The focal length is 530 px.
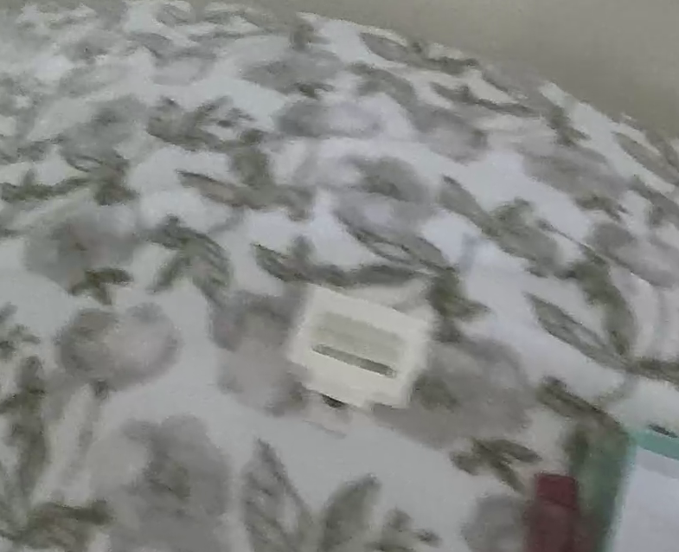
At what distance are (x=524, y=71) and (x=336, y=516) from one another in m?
0.364

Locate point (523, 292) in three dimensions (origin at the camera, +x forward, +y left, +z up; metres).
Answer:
(0.255, -0.091, -0.006)

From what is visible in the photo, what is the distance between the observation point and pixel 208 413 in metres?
0.219

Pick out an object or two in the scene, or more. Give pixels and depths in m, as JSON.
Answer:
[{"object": "floral bedspread", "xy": [108, 312], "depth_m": 0.249}, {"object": "white clip", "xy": [359, 347], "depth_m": 0.210}]

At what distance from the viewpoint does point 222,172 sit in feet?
1.003

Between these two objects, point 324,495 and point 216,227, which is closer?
point 324,495

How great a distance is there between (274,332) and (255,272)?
0.036 meters

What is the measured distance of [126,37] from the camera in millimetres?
427

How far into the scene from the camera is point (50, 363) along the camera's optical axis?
23.3 cm

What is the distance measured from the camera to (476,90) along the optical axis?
1.217 feet

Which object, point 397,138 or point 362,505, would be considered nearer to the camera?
point 362,505

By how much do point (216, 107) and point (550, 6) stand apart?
0.880 ft

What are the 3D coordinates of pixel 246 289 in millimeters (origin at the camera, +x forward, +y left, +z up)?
(257, 45, -5)

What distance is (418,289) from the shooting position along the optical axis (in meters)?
0.255

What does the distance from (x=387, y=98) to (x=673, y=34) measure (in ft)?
0.787

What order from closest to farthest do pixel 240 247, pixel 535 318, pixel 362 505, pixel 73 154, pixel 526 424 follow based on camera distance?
pixel 362 505 → pixel 526 424 → pixel 535 318 → pixel 240 247 → pixel 73 154

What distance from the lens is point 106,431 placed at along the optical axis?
213 millimetres

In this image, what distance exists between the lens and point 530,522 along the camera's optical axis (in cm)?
19.0
